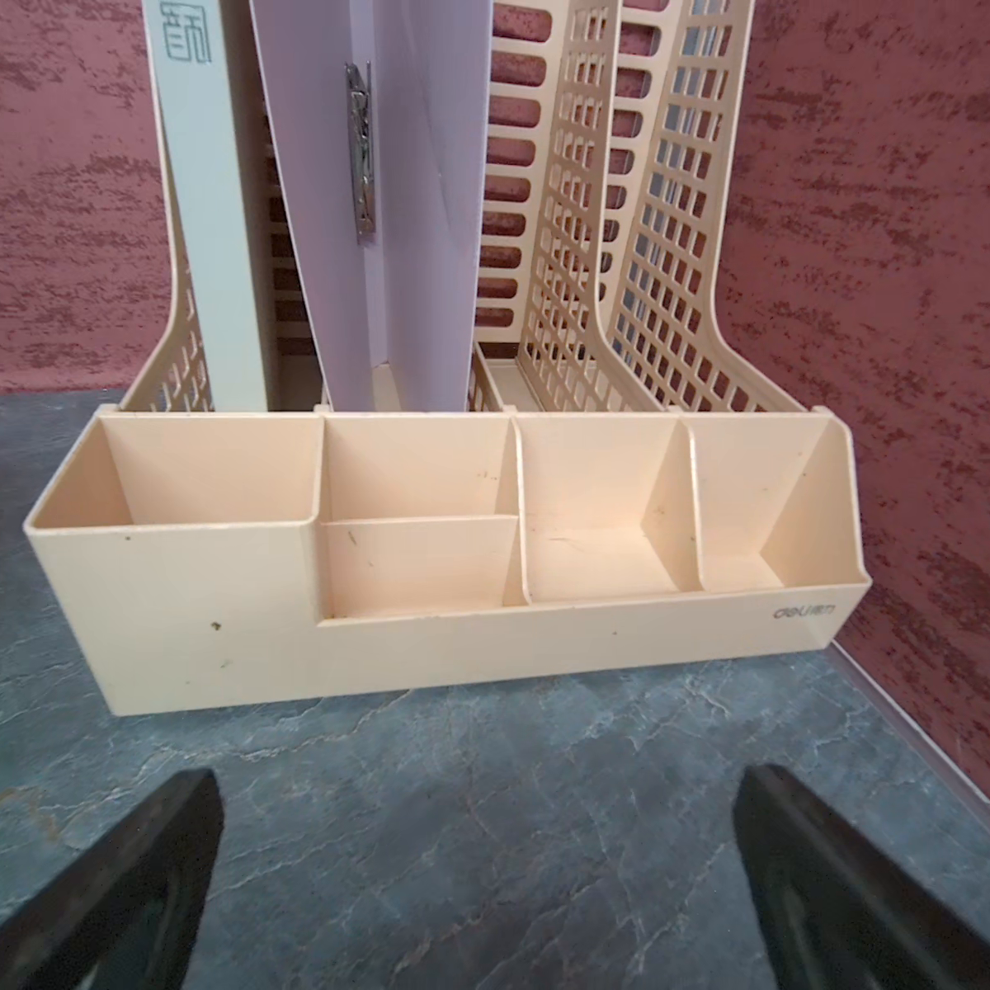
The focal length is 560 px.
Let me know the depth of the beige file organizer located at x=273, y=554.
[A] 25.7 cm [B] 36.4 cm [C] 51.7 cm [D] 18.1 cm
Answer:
[D]
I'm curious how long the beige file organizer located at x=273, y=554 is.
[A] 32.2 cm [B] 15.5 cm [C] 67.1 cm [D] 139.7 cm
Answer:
[A]
